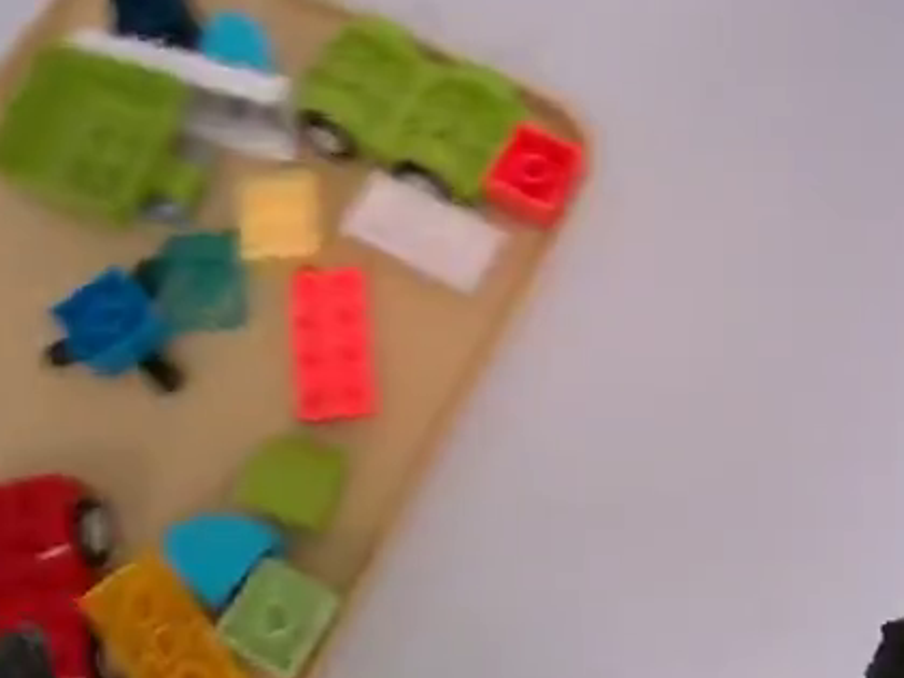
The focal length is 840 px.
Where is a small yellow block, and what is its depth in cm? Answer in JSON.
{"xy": [181, 670], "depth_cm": 29.6}
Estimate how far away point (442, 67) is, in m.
0.370
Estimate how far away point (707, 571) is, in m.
0.331
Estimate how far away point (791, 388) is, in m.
0.353
